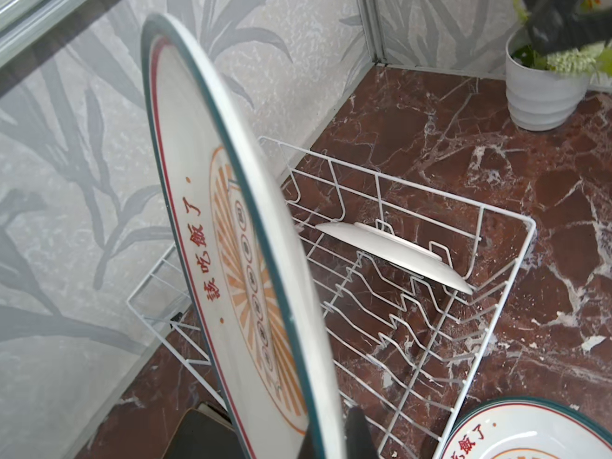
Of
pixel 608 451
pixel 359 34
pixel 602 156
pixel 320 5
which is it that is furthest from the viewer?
pixel 359 34

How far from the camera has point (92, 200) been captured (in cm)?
48.3

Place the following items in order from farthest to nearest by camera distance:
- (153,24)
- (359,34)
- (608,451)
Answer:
(359,34) → (608,451) → (153,24)

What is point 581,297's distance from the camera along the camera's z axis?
1.151ft

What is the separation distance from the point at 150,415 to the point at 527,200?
0.660 metres

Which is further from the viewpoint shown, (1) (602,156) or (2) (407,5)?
(2) (407,5)

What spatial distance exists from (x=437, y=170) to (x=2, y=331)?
2.197 feet

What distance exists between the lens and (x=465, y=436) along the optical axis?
312 millimetres

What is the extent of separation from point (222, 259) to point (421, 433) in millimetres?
330

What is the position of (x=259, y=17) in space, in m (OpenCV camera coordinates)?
(-0.077, -0.344, 0.577)

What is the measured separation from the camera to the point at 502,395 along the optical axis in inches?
13.19

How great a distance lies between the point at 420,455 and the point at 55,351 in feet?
1.754

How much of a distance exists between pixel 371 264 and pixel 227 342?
33.4 centimetres

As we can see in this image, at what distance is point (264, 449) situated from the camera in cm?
16.2

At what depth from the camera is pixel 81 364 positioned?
0.536m

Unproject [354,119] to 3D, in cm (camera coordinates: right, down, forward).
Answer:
(10.9, -22.3, 68.9)

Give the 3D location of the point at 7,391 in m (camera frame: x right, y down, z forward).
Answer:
(-0.412, 0.212, 0.476)

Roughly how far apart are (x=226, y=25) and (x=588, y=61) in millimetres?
522

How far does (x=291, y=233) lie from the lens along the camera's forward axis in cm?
6.2

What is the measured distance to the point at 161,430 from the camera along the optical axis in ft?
1.602

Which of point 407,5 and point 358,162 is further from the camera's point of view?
point 407,5

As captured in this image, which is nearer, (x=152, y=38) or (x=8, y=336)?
(x=152, y=38)

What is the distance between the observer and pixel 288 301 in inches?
2.26
